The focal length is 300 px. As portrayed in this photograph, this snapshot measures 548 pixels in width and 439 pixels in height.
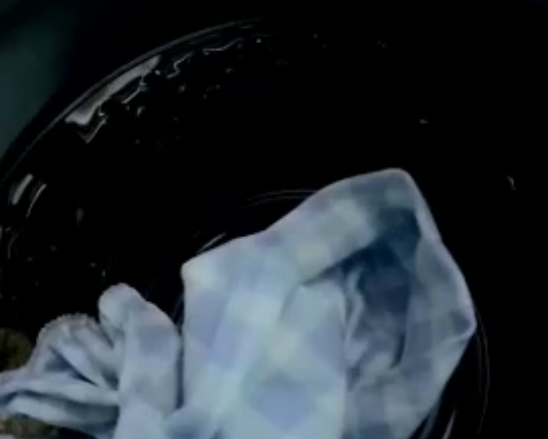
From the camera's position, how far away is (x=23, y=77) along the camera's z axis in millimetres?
208

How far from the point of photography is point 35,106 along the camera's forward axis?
227 mm

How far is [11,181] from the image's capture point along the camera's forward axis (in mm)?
232

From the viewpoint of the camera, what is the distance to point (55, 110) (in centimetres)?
24.1

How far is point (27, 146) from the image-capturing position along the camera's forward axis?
233 millimetres

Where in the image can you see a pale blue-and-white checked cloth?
(259, 387)

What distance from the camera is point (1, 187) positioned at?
0.746 ft
